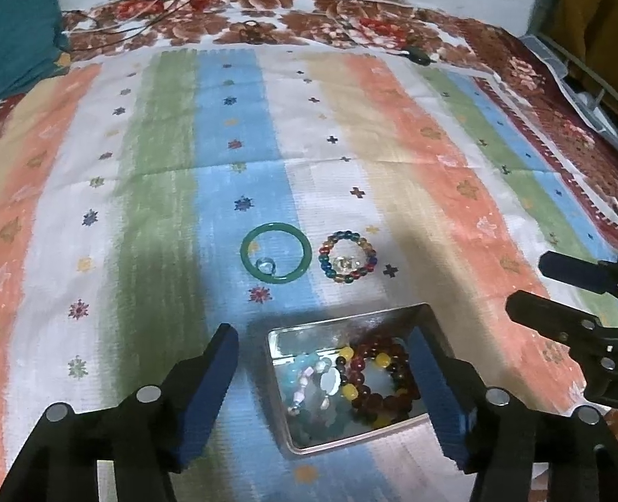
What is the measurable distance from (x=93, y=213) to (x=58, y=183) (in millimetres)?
94

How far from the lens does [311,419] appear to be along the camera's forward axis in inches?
9.95

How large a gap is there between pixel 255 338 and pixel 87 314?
16.8 cm

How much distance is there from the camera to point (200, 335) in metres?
0.282

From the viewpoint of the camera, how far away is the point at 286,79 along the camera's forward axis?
22.24 inches

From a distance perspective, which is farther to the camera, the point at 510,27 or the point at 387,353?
the point at 510,27

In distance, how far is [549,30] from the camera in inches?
33.31

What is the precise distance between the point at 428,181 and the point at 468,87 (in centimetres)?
48.6

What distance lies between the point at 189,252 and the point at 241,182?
0.379 ft

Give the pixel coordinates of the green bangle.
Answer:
(271, 252)

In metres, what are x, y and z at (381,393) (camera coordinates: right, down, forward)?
(0.064, 0.128, 0.277)

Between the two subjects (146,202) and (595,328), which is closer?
(595,328)

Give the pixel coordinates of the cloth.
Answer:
(43, 215)

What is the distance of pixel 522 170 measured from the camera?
54.8cm

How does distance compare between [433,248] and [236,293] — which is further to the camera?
[433,248]

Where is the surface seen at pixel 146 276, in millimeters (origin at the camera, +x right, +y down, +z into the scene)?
(-162, 26, 305)

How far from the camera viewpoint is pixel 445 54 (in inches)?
31.49

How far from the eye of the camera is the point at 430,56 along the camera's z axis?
781 millimetres

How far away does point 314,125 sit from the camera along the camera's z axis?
490 millimetres
